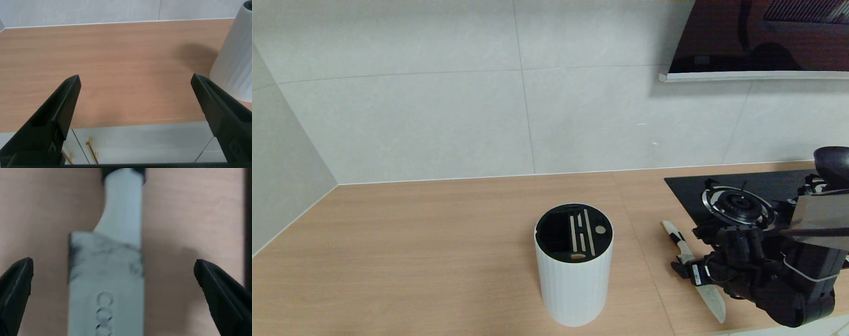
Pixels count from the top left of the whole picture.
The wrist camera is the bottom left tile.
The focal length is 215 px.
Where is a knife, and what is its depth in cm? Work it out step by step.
Location: (107, 283)
Opposite edges: (69, 266), (142, 268)
Apparent size = sqrt((142 - 69)**2 + (268 - 266)**2) = 73 px
Actual size ~ 4.4 cm
Distance from the camera = focal length * actual size / apparent size = 215 * 4.4 / 73 = 13.0 cm
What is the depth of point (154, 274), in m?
0.14
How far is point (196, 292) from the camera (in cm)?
14.0
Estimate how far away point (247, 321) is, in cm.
8.2
